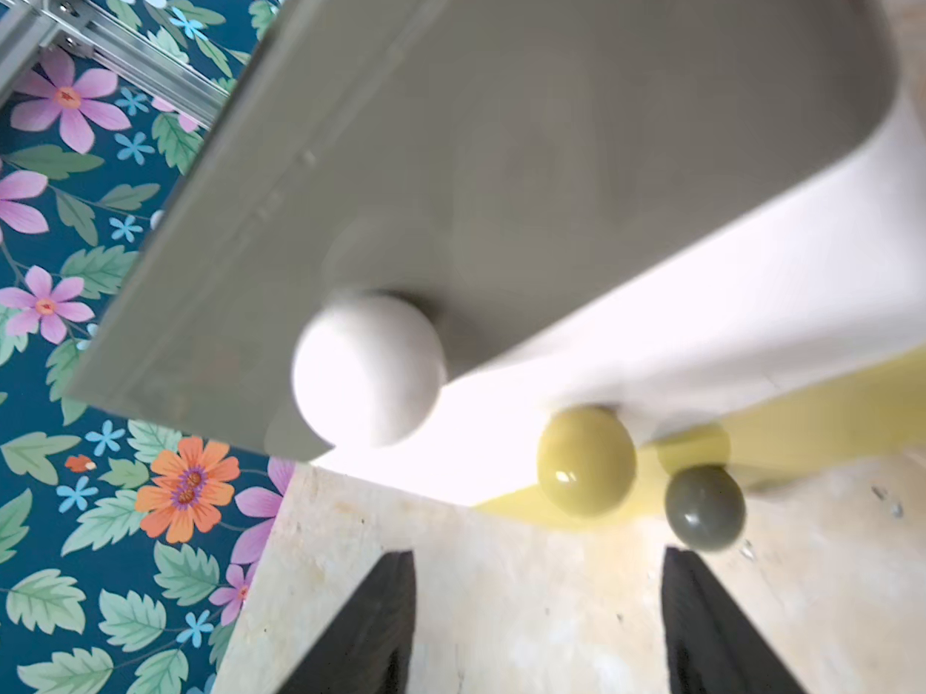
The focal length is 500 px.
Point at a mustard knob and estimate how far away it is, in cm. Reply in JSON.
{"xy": [584, 462], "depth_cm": 13.1}
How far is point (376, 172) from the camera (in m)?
0.076
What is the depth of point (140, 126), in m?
0.578
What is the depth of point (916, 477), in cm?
17.3
